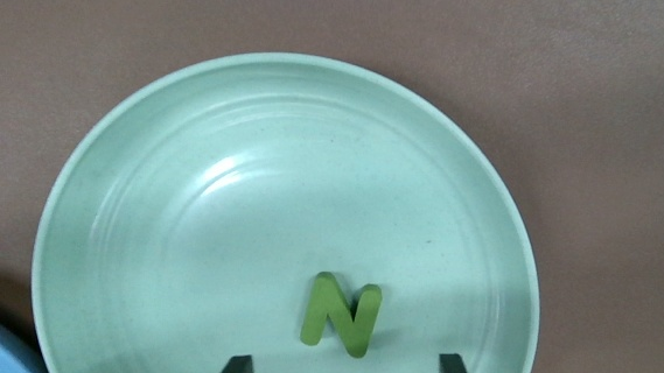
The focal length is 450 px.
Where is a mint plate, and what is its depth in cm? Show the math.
Location: (153, 229)
Edge pixels: (32, 269), (535, 269)
Size in pixels = 535 - 32 = 503 px
Actual size ≈ 19.5 cm
Distance from the camera = focal length · actual size / size in pixels = 450 · 19.5 / 503 = 17.4 cm
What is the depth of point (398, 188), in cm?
18.6
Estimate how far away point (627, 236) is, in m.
0.19
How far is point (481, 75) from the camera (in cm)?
18.4
